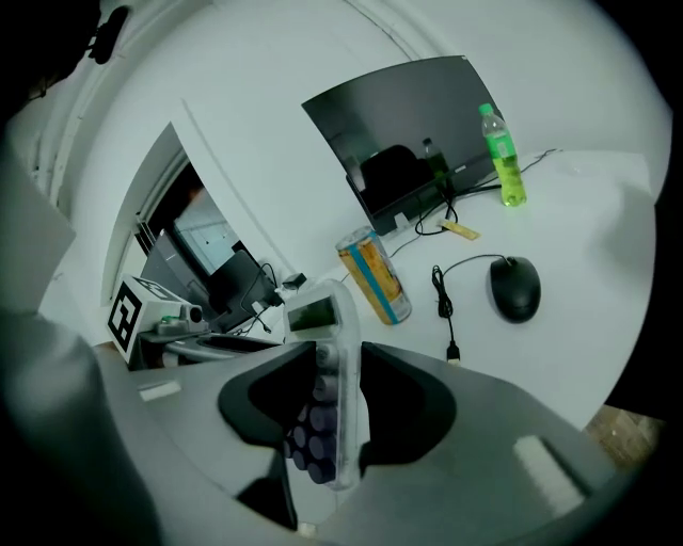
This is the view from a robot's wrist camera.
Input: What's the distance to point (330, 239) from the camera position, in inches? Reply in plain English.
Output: From where the picture was taken, point (330, 239) is about 25.4 in away.
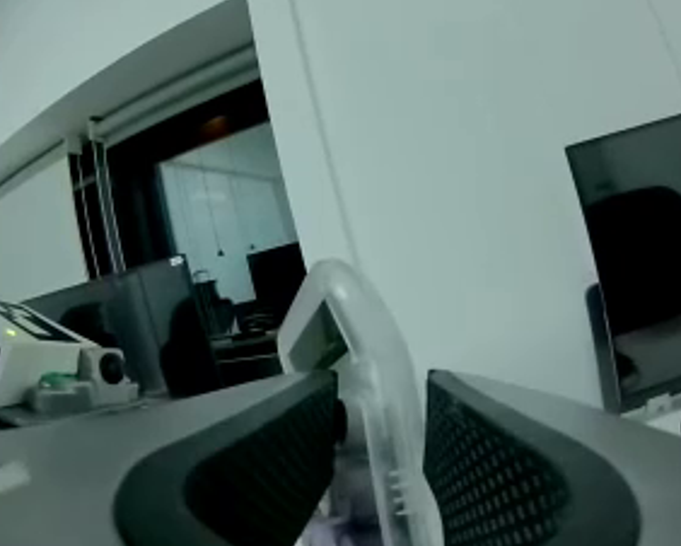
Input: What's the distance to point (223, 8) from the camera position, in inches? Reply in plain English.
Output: From where the picture was taken, point (223, 8) is about 28.3 in away.
